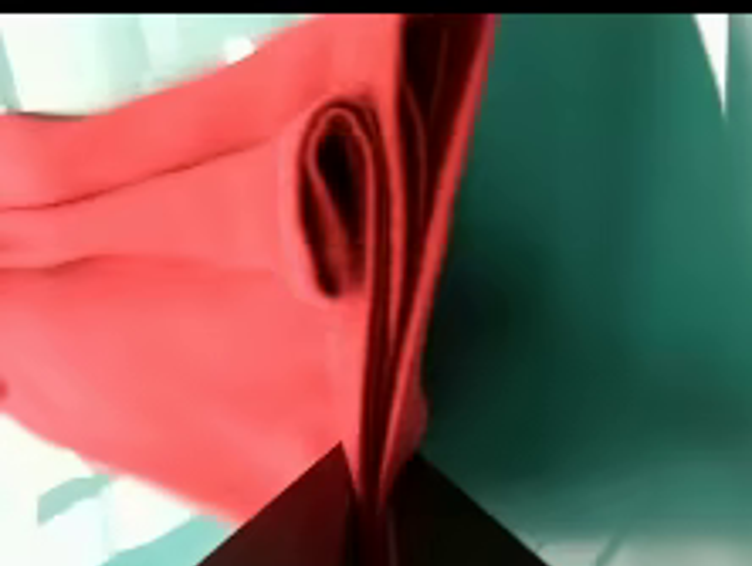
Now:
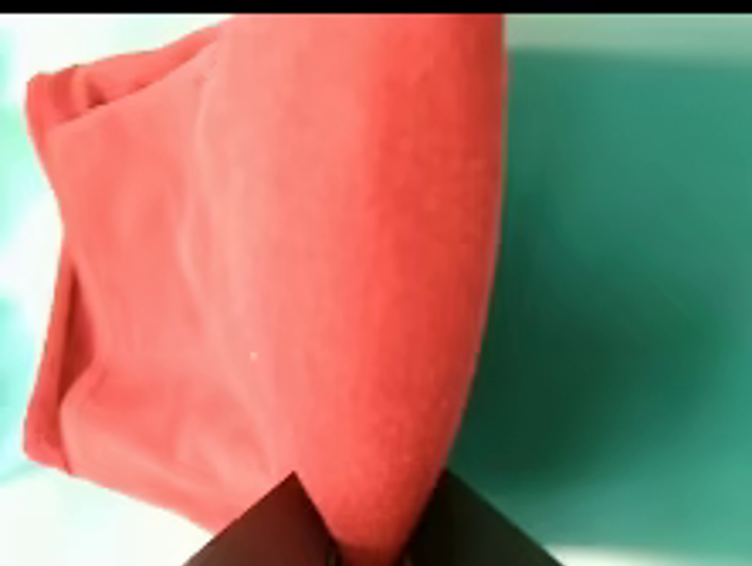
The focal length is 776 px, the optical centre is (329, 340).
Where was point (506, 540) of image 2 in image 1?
on the gripper
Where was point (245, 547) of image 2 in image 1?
on the gripper
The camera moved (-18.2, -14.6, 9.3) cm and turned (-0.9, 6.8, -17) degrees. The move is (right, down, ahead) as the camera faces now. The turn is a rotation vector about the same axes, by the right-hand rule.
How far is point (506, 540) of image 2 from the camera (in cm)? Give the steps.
Same point in image 1: it moves with the camera, so can't triangulate
Depth: about 12.0 cm
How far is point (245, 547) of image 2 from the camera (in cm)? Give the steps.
Same point in image 1: it moves with the camera, so can't triangulate
Depth: about 11.5 cm
